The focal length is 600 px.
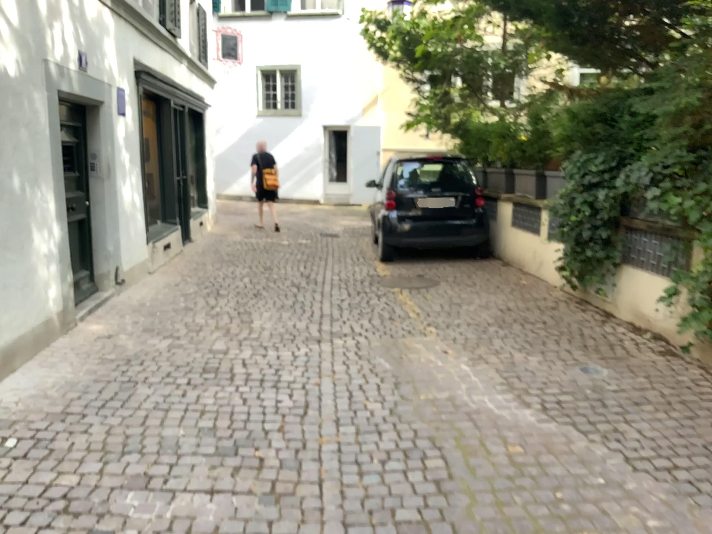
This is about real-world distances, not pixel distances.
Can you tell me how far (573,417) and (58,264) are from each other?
3.83 metres

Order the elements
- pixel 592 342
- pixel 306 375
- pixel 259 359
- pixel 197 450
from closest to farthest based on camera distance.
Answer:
pixel 197 450
pixel 306 375
pixel 259 359
pixel 592 342

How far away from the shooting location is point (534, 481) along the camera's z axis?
268cm

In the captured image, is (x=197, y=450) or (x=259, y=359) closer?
(x=197, y=450)

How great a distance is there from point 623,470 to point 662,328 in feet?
8.33

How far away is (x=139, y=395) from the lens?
3576mm

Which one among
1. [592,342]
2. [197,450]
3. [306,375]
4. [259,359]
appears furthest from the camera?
[592,342]

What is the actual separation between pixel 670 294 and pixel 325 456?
3095 millimetres

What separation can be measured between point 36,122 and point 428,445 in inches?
136

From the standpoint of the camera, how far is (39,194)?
4277mm

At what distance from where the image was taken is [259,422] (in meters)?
3.28

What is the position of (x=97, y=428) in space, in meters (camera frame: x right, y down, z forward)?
(-1.31, 0.84, 3.11)

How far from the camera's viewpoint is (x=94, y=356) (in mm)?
4238

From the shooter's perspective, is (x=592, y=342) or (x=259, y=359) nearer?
(x=259, y=359)

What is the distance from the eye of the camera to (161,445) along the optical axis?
9.76ft

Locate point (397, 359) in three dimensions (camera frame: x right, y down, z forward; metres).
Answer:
(0.35, 0.67, 4.38)

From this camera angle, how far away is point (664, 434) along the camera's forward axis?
10.3 feet

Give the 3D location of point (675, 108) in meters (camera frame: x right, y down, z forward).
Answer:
(2.24, -1.09, 4.12)

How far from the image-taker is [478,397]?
143 inches

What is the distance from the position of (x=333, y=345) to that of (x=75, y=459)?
2.26 m

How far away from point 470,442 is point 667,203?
2.40m

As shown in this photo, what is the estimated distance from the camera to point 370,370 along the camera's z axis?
4.16 meters
